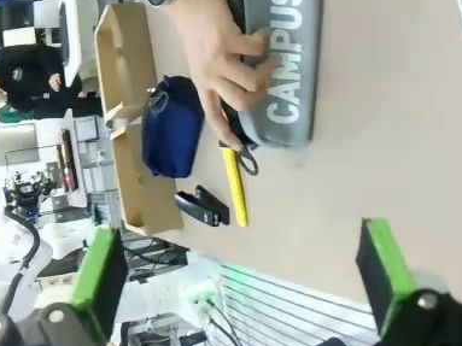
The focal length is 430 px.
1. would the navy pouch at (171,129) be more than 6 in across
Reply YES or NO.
NO
